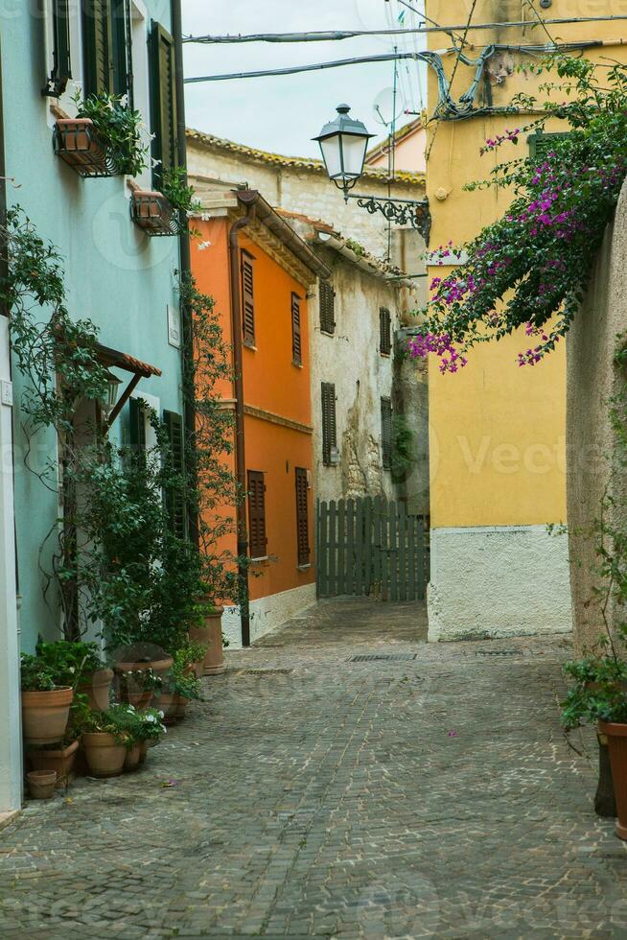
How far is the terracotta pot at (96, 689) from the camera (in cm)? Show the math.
Edges: (98, 668), (98, 711)
Real span ≈ 26.3 cm
Apparent span = 711 − 668 = 43 px
Focal length ≈ 1140 px
Distance = focal length × real span / apparent span = 1140 × 26.3 / 43 = 697.3 cm
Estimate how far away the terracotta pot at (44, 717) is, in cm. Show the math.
Edges: (47, 690), (47, 745)
Real span ≈ 30.1 cm
Apparent span = 745 − 690 = 55 px
Distance = focal length × real span / apparent span = 1140 × 30.1 / 55 = 623.9 cm
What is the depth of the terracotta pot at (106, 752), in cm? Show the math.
Edges: (103, 731), (103, 777)
Real span ≈ 27.4 cm
Apparent span = 777 − 731 = 46 px
Distance = focal length × real span / apparent span = 1140 × 27.4 / 46 = 679.0 cm
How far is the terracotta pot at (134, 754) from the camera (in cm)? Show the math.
Edges: (137, 741), (132, 771)
Real span ≈ 18.2 cm
Apparent span = √((137 − 132)² + (771 − 741)²) = 30 px
Distance = focal length × real span / apparent span = 1140 × 18.2 / 30 = 691.6 cm
